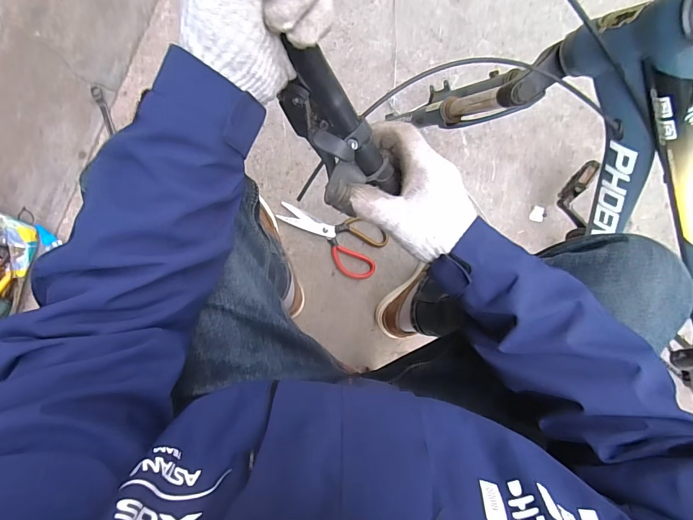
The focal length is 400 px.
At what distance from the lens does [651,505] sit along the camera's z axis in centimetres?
27.2

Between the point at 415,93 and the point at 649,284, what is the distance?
614 mm

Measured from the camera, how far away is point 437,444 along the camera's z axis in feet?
0.799

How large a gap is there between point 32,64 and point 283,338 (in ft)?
2.468

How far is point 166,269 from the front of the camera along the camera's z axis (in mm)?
277

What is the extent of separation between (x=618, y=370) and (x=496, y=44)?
789 millimetres

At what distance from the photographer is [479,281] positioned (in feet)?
1.145

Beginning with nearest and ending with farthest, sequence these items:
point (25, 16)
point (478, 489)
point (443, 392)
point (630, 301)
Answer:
point (478, 489) → point (630, 301) → point (443, 392) → point (25, 16)

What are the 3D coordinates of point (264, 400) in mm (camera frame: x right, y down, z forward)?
(-54, 91, 257)

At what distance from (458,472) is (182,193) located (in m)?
0.243

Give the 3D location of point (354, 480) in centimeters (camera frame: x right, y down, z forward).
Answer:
(0.4, 11.7, 21.2)

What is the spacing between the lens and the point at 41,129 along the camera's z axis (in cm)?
73.8

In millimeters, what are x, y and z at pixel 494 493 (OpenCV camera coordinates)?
(84, 133, 229)

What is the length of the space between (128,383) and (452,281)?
26.6 centimetres

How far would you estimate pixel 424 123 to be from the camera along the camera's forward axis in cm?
65.3

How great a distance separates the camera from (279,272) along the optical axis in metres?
0.630

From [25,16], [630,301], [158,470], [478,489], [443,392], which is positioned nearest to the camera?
[158,470]

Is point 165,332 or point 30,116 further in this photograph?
point 30,116

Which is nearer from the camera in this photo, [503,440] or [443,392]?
[503,440]

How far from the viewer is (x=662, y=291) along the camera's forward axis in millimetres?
383

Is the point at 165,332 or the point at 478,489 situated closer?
the point at 478,489

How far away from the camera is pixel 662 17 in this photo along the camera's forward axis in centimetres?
36.0

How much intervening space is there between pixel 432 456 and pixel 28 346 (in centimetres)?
26.1
